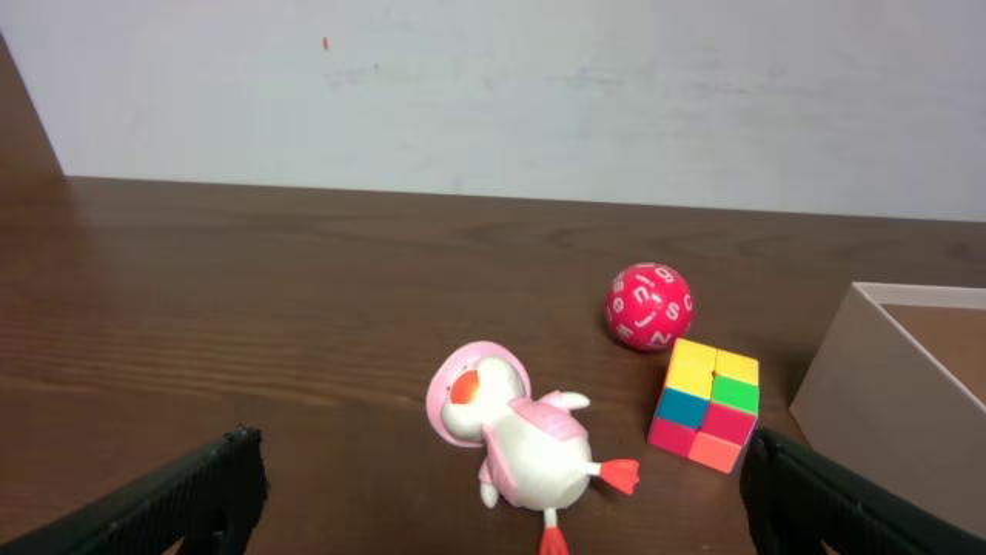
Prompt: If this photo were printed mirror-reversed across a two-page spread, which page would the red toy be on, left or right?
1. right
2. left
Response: 2

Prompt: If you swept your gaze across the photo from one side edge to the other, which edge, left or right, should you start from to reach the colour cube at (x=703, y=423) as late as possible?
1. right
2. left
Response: 2

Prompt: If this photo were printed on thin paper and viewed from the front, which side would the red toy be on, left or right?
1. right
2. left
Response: 1

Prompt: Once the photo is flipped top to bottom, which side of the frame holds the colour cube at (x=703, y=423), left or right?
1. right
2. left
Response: 1

